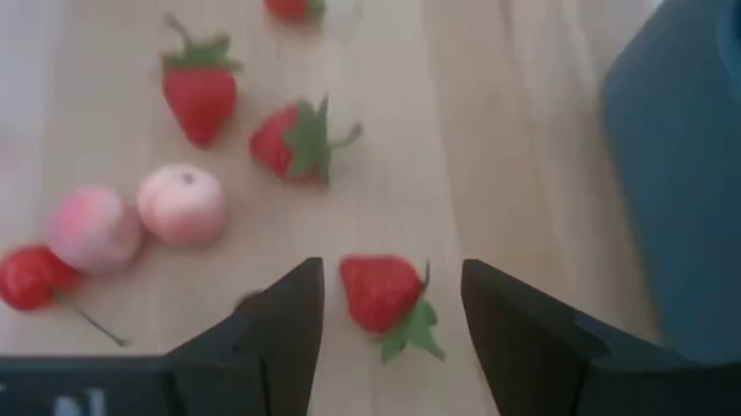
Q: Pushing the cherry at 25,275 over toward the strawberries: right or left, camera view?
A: right
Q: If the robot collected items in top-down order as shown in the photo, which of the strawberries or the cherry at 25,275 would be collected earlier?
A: the strawberries
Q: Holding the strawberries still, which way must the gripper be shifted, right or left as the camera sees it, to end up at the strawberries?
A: left
